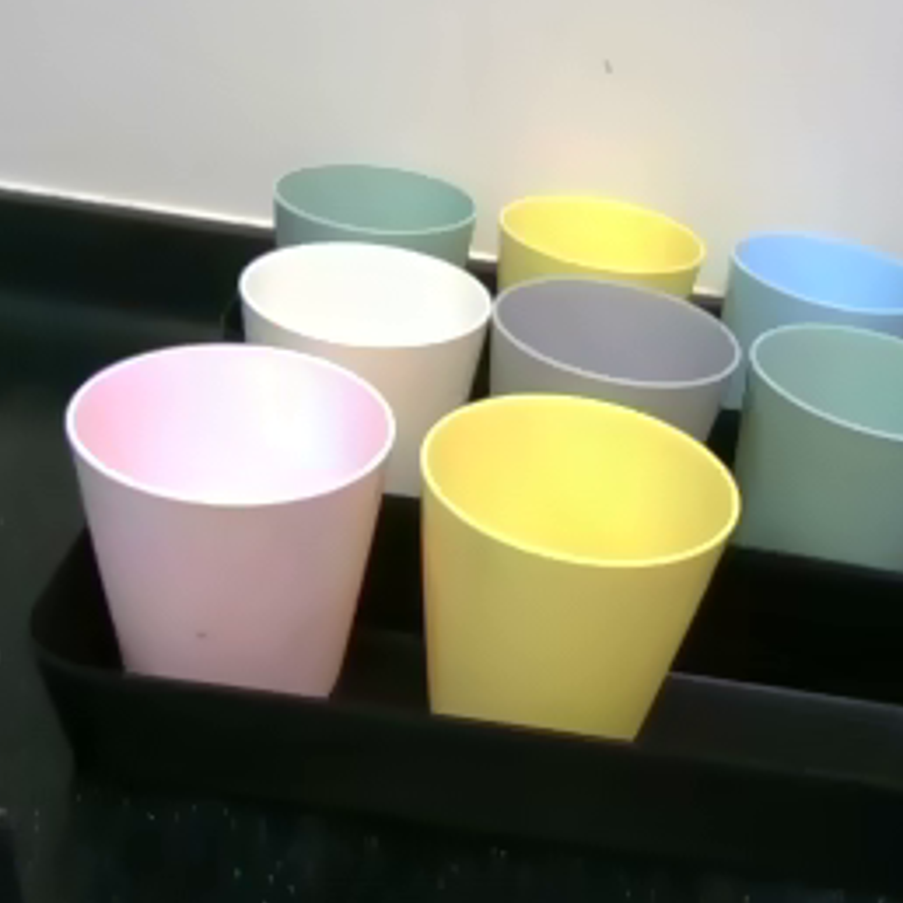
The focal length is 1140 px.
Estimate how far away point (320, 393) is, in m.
0.296
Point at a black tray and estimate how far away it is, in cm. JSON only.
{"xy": [894, 719], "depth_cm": 34.5}
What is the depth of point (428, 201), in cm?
43.8
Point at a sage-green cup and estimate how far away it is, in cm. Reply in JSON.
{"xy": [831, 498], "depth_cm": 32.8}
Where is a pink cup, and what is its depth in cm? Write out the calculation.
Location: (232, 435)
Opposite edges: (198, 681), (240, 348)
Size in pixels = √((240 - 198)² + (681 - 348)²) = 336 px
True size ≈ 8.8 cm
Distance from the camera = focal length × true size / size in pixels = 1140 × 8.8 / 336 = 29.9 cm
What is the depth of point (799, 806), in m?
0.269
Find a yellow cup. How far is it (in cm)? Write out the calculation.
Location: (582, 505)
Opposite edges: (544, 727), (591, 402)
Size in pixels = √((591 - 544)² + (727 - 402)²) = 328 px
True size ≈ 8.3 cm
Distance from the camera = focal length × true size / size in pixels = 1140 × 8.3 / 328 = 28.8 cm
